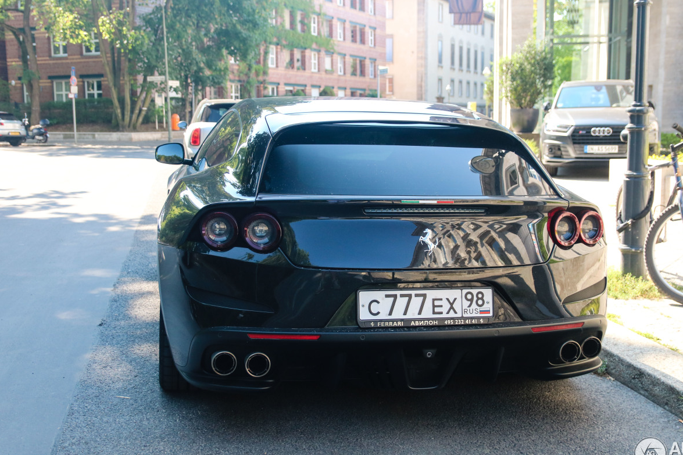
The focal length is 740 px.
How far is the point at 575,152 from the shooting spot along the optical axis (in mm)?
13558

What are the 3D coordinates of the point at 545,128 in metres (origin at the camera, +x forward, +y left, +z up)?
(14.12, -3.91, 1.89)

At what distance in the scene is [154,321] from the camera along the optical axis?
500 centimetres

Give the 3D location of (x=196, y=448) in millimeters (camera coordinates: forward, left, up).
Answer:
(3074, 601, -919)

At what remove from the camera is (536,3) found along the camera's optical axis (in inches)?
1018

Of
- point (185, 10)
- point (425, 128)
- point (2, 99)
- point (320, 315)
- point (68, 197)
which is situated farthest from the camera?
point (2, 99)

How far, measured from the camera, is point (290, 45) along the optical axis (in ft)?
204

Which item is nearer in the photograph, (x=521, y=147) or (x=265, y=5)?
(x=521, y=147)

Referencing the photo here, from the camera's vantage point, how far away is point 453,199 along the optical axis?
3.04m

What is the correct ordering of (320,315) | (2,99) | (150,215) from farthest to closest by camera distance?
(2,99), (150,215), (320,315)

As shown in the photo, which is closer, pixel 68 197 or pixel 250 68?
pixel 68 197

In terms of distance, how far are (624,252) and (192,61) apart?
36.7m

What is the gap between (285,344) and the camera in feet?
9.64

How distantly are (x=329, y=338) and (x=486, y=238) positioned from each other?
2.51 ft

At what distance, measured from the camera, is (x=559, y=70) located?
2903 cm

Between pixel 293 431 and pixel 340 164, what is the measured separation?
120cm

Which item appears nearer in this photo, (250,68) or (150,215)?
(150,215)

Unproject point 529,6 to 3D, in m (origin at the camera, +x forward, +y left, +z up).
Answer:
(23.49, -5.98, 7.03)

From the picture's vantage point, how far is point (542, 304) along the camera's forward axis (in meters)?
3.13

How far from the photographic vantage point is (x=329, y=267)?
9.61 ft

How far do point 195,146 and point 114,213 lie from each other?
2.74 meters

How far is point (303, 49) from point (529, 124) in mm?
46837

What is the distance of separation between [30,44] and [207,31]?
9358mm
